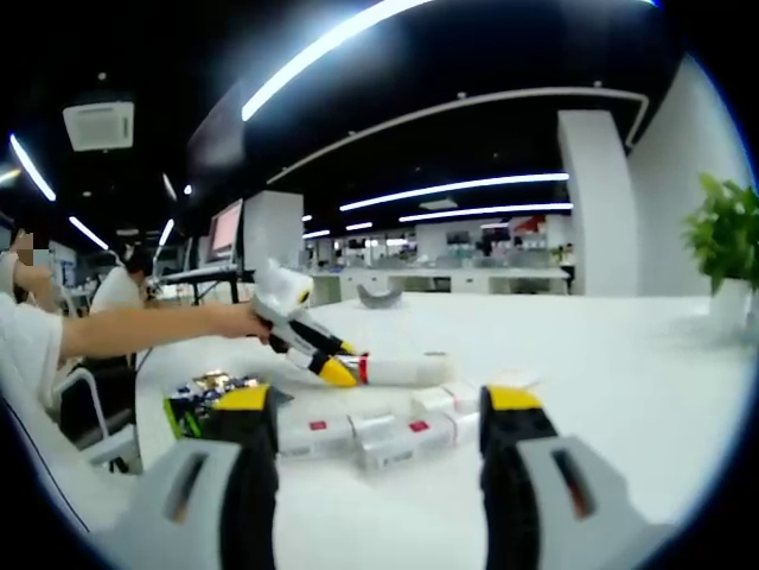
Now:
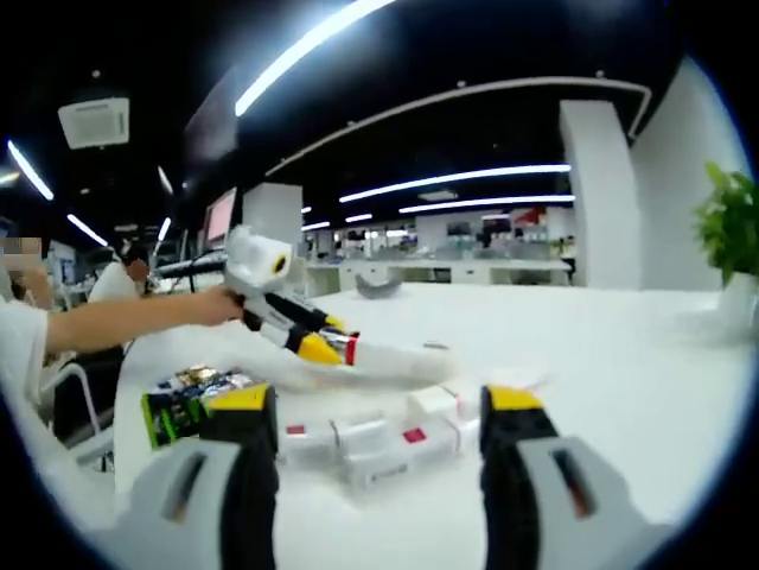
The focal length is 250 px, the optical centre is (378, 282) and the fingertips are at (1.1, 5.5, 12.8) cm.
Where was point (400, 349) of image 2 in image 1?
[405, 359]
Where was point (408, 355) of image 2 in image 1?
[412, 364]
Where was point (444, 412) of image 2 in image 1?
[442, 408]
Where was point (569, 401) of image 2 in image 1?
[565, 403]
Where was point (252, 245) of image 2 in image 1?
[281, 278]
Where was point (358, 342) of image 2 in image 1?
[368, 360]
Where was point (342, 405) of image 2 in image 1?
[355, 402]
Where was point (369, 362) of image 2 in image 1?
[379, 374]
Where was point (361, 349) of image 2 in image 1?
[371, 366]
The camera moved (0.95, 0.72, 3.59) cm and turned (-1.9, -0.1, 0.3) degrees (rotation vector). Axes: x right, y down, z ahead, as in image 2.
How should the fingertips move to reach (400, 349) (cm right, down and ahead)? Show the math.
In image 1: (405, 359)
Lens distortion: small
Corrected for the turn = (405, 359) rotated by (1.9, 0.1, -0.3) degrees = (406, 350)
Parallax in x = 406 - 400 = 6 px, too small to triangulate
Estimated depth ≈ 28.0 cm
Right of the camera ≈ 2.6 cm
Down from the camera ≈ 7.8 cm
Offset = (right, down, depth) - fingertips = (2.6, 7.8, 28.0) - (1.1, 5.5, 12.8) = (1.5, 2.3, 15.2) cm
Between the fingers? no
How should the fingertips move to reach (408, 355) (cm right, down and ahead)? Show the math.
In image 1: (412, 364)
Lens distortion: small
Corrected for the turn = (412, 364) rotated by (1.9, 0.1, -0.3) degrees = (412, 355)
Parallax in x = 412 - 408 = 4 px, too small to triangulate
Estimated depth ≈ 27.7 cm
Right of the camera ≈ 3.5 cm
Down from the camera ≈ 8.4 cm
Offset = (right, down, depth) - fingertips = (3.5, 8.4, 27.7) - (1.1, 5.5, 12.8) = (2.4, 2.9, 14.9) cm
Between the fingers? no
